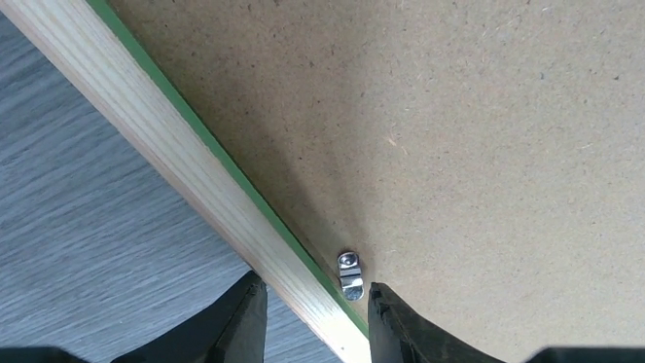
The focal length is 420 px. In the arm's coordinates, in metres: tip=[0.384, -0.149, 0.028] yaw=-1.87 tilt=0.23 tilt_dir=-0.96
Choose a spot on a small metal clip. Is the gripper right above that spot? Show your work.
Small metal clip: pixel (347, 260)
Where the gripper would land: (319, 286)
Error right in the image ≈ 0.010 m
Error up in the image ≈ 0.008 m
Image right, in the arm's axes = (cos(yaw), sin(yaw)) = (cos(-1.87), sin(-1.87)) = (-0.295, -0.956)
Image up, in the arm's axes = (-sin(yaw), cos(yaw)) = (0.956, -0.295)
Move = error right * image right + error up * image up = 0.010 * (-0.295, -0.956) + 0.008 * (0.956, -0.295) = (0.005, -0.012) m
Goal = tip + move = (0.384, -0.149) + (0.005, -0.012) = (0.389, -0.161) m
Distance to move = sqrt(0.005^2 + (-0.012)^2) = 0.013 m
Lined up (within 0.02 m)? 0.013 < 0.02, so yes
